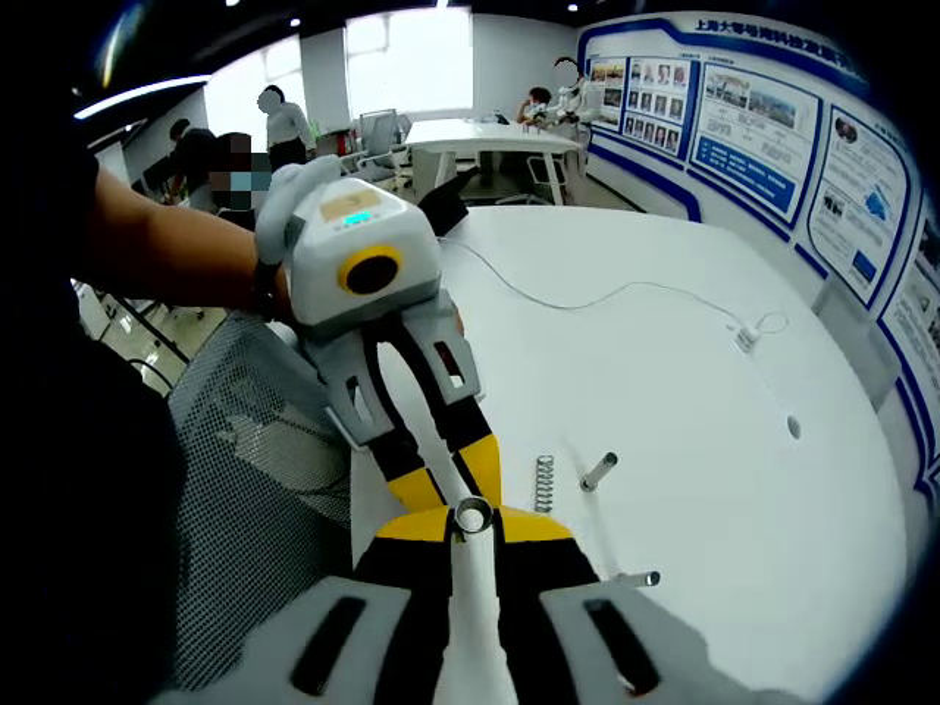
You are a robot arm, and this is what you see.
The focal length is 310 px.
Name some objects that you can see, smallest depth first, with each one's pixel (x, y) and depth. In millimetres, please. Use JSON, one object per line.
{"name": "metal spring", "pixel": [544, 488], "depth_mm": 256}
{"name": "white table", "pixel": [445, 138], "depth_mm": 1624}
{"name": "gray mesh chair", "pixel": [538, 166], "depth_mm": 1955}
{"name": "gray mesh chair", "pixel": [378, 129], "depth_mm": 1986}

